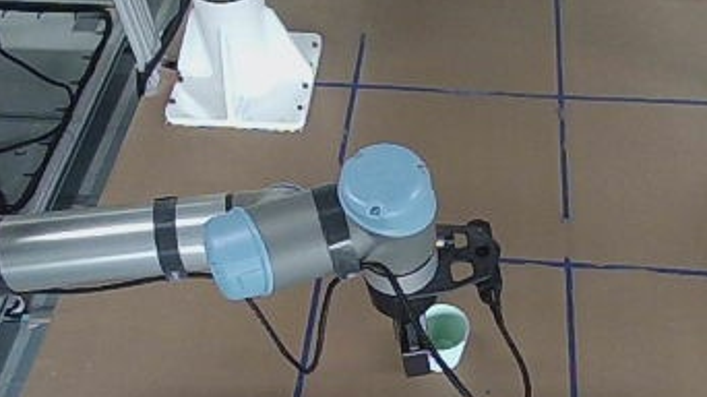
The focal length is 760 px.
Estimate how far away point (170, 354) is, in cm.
114.6
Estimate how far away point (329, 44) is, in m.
1.56
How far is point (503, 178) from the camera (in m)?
1.35
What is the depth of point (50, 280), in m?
0.73
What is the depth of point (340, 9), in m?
1.63
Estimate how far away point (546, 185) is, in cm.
134.1
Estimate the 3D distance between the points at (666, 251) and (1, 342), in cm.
179.2
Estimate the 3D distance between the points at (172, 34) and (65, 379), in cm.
66.3
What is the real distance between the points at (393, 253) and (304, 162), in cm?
76.5
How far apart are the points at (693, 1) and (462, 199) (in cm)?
76.2
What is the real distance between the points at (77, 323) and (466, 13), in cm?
99.5
